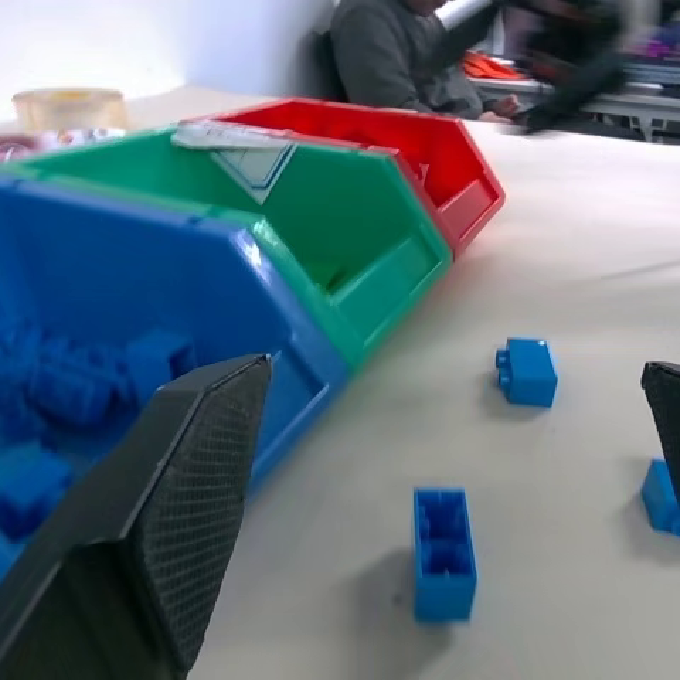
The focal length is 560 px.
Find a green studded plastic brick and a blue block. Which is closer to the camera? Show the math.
Green studded plastic brick: pixel (373, 276), depth ≈ 24.3 cm
Blue block: pixel (442, 539), depth ≈ 16.7 cm
Compare the depths: 16.7 < 24.3
Closer: blue block
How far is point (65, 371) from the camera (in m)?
0.217
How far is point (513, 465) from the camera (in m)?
0.217
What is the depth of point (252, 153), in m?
0.305
